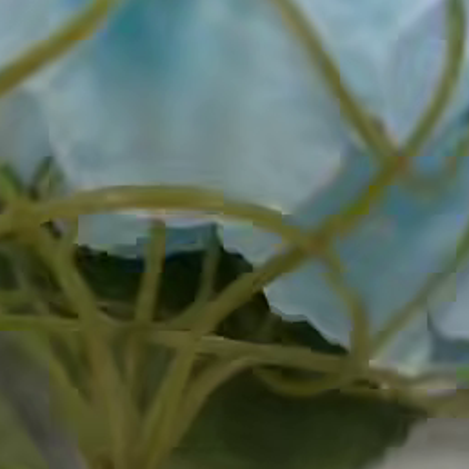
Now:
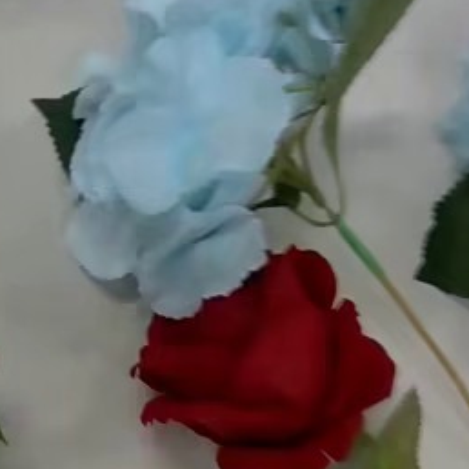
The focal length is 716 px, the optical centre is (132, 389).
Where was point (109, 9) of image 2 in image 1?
out of view
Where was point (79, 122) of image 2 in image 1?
out of view
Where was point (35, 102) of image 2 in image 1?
out of view
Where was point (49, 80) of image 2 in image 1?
out of view
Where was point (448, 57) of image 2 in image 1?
out of view
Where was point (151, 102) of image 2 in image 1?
out of view
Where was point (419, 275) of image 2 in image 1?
out of view
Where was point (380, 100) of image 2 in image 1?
out of view
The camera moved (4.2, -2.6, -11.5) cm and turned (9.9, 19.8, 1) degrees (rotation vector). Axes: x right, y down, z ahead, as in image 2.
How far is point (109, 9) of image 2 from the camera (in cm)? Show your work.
In image 1: out of view, so can't triangulate
Estimated depth ≈ 33.7 cm
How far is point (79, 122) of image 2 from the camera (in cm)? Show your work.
In image 1: out of view, so can't triangulate
Estimated depth ≈ 31.2 cm
